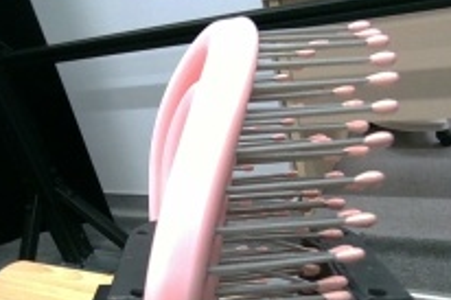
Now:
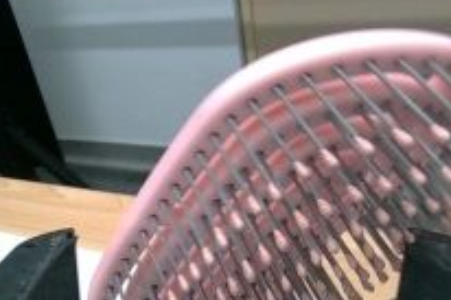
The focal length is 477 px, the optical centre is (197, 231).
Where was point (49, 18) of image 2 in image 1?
[93, 82]
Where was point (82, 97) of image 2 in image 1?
[125, 154]
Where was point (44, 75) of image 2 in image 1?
[89, 134]
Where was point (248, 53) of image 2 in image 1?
[287, 105]
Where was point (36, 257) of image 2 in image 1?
on the gripper
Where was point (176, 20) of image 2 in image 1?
hidden
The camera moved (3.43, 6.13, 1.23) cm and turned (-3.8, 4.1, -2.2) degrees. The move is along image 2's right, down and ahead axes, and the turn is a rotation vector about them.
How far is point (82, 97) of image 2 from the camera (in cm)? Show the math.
Match in image 1: (125, 154)
Lens distortion: small
Without the rotation = (125, 154) rotated by (3.8, -4.1, 2.2) degrees = (92, 116)
Shift in y = 116 - 97 = 19 px
Pixels from centre = 116 - 231 = -115 px
Depth = (focal length × move down - pixels from centre × move ahead) / shift = (477 × 6.13 - (-115) × 1.23) / 19 = (2924.01 - (-141.45)) / 19 = 3065.46 / 19 = 161.3 cm
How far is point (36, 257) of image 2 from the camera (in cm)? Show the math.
Match in image 1: it moves with the camera, so can't triangulate
Depth by eye ≈ 8.8 cm
